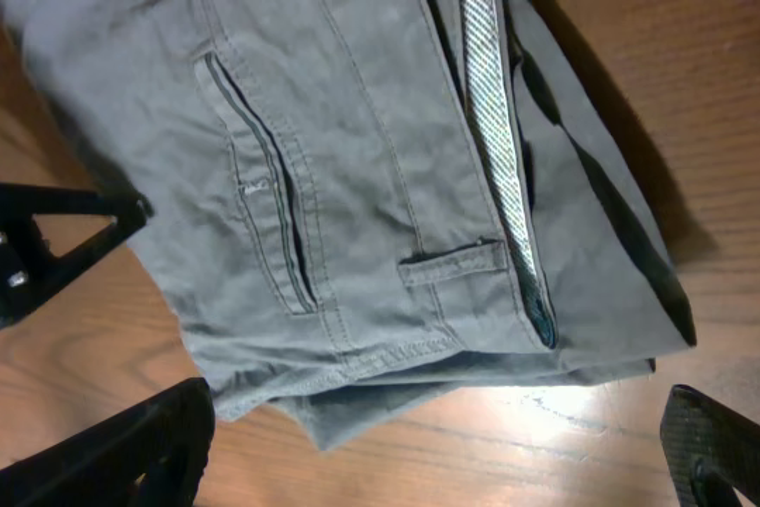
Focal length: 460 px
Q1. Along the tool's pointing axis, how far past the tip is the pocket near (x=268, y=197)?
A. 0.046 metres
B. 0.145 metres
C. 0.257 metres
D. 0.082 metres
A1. B

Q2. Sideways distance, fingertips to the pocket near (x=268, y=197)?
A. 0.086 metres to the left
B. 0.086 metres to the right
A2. A

